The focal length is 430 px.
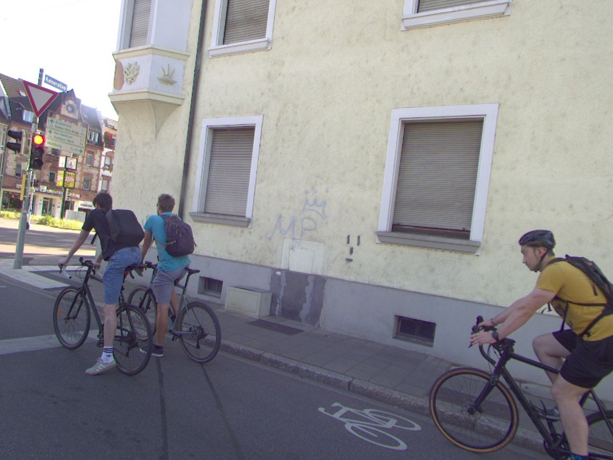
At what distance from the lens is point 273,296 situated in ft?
25.0

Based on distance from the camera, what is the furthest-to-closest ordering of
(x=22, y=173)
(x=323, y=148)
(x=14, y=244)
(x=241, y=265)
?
(x=22, y=173) → (x=14, y=244) → (x=241, y=265) → (x=323, y=148)

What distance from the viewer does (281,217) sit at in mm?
7783

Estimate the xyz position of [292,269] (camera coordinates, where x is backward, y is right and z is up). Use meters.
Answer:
(-7.60, -0.25, -0.69)

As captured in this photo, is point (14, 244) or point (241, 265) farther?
point (14, 244)

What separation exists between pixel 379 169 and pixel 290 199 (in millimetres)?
1675

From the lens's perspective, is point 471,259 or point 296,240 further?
point 296,240

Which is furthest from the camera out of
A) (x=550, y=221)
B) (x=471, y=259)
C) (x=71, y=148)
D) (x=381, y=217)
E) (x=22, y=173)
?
(x=22, y=173)

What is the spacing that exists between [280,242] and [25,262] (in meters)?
7.87

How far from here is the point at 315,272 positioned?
742 centimetres

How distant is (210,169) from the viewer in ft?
29.0

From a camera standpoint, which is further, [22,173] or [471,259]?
[22,173]

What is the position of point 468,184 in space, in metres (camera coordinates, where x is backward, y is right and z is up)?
(-6.56, 2.40, 0.65)

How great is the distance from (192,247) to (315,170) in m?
3.25

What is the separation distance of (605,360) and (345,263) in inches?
172

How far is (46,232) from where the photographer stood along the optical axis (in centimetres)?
2478

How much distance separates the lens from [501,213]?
6.18m

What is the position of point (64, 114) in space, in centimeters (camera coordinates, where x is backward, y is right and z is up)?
(-5809, -3417, 1567)

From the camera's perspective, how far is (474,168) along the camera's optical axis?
21.5 feet

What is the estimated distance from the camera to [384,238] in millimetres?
6792

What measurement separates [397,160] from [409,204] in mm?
693

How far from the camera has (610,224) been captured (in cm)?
564

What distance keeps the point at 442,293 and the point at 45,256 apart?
40.3 feet
